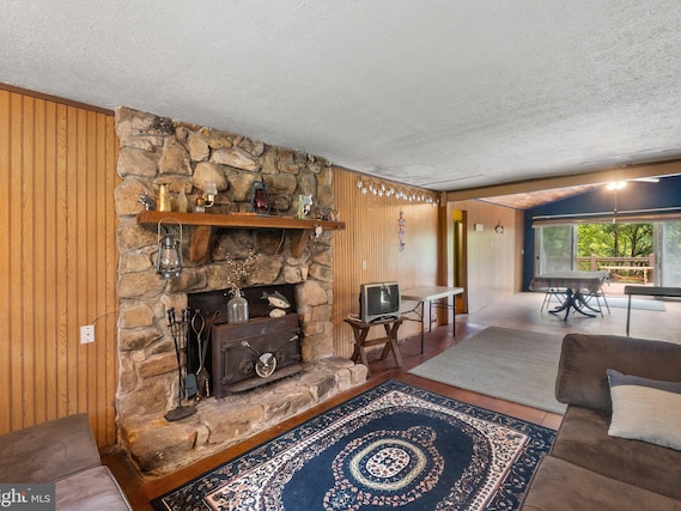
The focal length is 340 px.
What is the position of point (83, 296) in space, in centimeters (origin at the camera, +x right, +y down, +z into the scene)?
(-170, 27, 232)

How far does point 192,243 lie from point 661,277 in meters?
10.4

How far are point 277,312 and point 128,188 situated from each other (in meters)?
1.48

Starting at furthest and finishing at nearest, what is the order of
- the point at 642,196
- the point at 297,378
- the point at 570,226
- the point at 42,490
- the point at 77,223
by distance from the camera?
the point at 570,226, the point at 642,196, the point at 297,378, the point at 77,223, the point at 42,490

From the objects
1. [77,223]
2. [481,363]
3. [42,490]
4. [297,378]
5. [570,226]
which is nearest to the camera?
[42,490]

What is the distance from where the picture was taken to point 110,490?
1378mm

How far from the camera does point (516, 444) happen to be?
2236mm

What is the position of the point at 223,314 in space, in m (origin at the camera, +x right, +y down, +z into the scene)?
(-0.99, 0.50, 2.91)

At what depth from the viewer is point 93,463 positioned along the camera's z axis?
1.57m

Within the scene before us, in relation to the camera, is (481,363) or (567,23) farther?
(481,363)

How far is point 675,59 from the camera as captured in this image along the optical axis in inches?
65.6

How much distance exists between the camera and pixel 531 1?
4.28ft

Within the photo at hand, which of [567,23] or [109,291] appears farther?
[109,291]

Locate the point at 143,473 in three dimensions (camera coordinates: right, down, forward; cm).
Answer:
(-118, 131, 209)

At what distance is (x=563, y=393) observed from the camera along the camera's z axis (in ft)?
6.35

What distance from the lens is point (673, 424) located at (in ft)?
4.85

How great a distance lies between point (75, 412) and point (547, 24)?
3.43 meters

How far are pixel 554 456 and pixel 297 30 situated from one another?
7.37 feet

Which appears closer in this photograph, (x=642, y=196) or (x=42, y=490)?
(x=42, y=490)

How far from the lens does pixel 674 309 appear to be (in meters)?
6.50

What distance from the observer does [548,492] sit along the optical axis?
4.01 feet

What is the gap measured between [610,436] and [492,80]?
198cm

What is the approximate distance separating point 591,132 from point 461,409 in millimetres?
2562
